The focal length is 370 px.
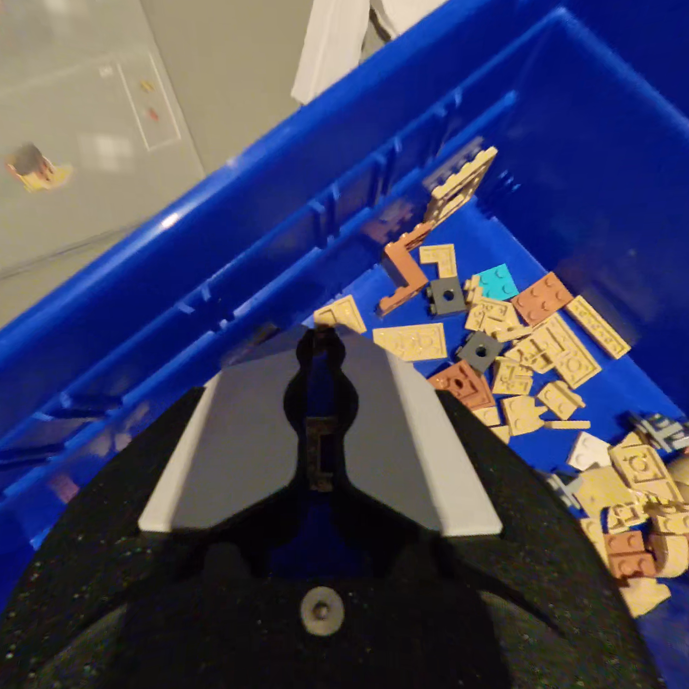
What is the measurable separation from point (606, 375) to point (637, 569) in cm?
8.0

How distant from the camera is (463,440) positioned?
0.271ft

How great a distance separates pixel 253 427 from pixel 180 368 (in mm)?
56

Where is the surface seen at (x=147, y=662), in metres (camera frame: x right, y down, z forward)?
(-0.024, 0.038, 0.042)

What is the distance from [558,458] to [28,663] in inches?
7.26

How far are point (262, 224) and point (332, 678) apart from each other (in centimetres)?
9.1

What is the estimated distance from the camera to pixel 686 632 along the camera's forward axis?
14.1 cm

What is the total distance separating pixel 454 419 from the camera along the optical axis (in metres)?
0.09

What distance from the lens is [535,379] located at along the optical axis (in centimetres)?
17.6

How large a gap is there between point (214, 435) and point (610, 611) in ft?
0.24

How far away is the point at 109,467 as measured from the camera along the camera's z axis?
0.07 m

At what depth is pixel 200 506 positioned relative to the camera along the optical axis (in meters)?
0.06

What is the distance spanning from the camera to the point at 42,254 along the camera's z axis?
175 millimetres

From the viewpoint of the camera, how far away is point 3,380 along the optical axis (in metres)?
0.07

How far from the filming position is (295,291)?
14.0cm

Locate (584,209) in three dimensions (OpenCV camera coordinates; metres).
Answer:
(0.091, -0.051, 0.151)

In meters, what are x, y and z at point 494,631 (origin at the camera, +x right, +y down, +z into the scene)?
(0.019, 0.037, 0.048)
